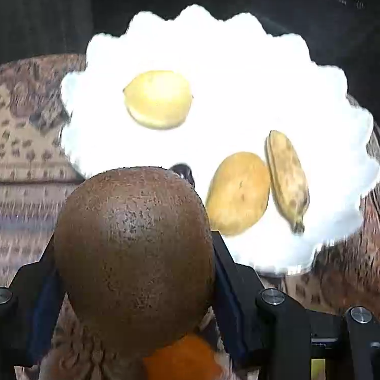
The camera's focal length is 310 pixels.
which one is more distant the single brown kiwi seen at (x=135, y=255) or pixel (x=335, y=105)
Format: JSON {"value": "pixel (x=335, y=105)"}
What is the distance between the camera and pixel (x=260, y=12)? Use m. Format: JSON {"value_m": 0.410}
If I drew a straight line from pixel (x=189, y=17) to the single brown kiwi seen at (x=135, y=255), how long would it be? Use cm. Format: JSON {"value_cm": 30.6}
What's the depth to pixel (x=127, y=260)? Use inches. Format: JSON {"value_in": 3.1}
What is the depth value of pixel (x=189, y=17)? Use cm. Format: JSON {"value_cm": 30.5}
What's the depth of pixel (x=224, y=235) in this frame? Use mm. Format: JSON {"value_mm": 232}
